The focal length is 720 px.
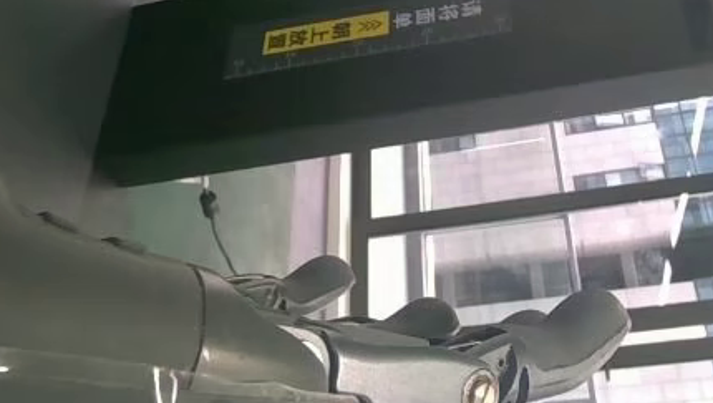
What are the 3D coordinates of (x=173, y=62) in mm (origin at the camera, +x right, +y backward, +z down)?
(-139, -557, -108)

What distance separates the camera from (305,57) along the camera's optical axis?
0.52 meters

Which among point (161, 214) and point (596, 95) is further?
point (161, 214)

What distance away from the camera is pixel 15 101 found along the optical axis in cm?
46.7

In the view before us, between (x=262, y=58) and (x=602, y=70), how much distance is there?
24.5 centimetres

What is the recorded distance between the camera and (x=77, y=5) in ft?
1.75

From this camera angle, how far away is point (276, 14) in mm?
548

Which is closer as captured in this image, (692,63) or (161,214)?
(692,63)

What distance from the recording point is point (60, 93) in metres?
0.51

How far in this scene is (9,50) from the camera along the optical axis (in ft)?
1.53

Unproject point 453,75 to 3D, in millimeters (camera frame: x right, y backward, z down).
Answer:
(66, -470, -85)

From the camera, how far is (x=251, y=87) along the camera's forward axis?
0.52 metres

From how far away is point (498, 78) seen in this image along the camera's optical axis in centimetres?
45.8

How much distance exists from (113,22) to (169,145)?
0.13 metres

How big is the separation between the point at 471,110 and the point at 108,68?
284mm

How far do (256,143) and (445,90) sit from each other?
136mm

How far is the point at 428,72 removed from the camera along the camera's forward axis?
47.8 centimetres

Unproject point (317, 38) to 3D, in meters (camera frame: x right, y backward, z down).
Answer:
(-0.028, -0.523, -0.120)

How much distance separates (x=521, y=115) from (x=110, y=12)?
13.14 inches

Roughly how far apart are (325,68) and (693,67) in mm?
247
